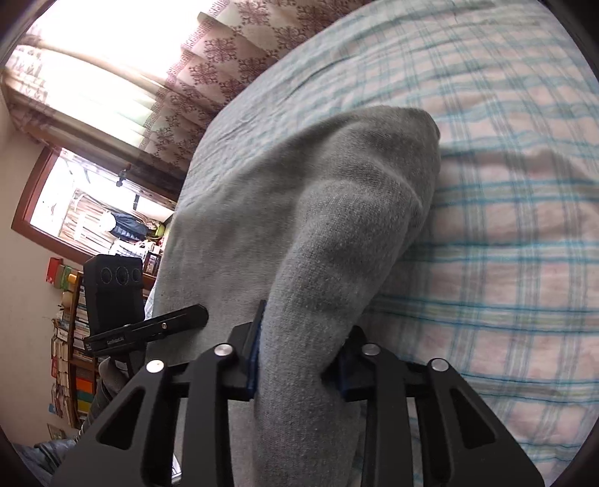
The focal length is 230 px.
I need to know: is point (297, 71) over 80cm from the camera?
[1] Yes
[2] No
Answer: 2
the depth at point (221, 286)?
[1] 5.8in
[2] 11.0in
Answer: 1
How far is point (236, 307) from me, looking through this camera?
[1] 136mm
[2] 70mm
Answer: 1
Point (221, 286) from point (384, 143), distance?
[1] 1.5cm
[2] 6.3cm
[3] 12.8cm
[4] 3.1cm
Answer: 3
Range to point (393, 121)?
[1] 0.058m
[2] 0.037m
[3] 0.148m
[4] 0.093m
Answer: 4
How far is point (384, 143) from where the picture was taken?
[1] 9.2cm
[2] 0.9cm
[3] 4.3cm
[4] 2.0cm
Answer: 1
